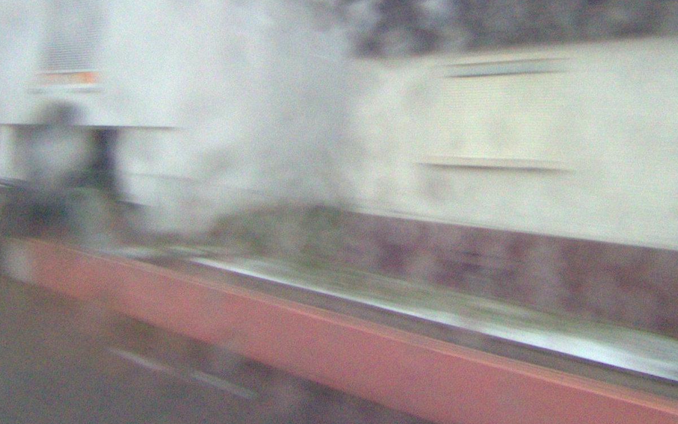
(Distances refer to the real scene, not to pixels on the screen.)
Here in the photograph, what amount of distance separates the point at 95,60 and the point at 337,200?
16.9 ft

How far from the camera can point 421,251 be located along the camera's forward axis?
725 cm

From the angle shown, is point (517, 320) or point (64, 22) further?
point (64, 22)

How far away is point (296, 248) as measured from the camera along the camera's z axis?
8450 millimetres

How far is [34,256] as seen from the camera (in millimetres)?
6274

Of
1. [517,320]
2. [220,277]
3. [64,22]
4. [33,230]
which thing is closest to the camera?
[517,320]

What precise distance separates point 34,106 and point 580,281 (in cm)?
915

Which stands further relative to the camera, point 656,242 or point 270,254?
point 270,254

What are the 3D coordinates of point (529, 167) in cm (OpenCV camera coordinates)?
(224, -51, 647)

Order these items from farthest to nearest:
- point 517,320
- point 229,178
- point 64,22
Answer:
point 64,22 > point 229,178 > point 517,320

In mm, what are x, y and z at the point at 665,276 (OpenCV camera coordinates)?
(3362, 638, 5609)

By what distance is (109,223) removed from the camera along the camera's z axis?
7636 millimetres

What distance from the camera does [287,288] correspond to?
17.6ft

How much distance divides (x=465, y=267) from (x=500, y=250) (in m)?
0.56

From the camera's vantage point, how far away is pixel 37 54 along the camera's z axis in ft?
32.7

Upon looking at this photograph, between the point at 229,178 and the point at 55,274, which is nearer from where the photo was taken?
the point at 55,274

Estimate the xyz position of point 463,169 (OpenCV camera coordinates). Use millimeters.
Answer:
(1584, -511, 7014)

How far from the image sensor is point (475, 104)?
699cm

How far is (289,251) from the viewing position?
8373 millimetres

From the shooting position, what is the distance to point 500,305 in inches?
229

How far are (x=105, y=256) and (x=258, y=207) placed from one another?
407 centimetres

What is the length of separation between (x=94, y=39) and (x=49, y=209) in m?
4.07

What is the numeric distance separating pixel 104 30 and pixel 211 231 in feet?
11.9
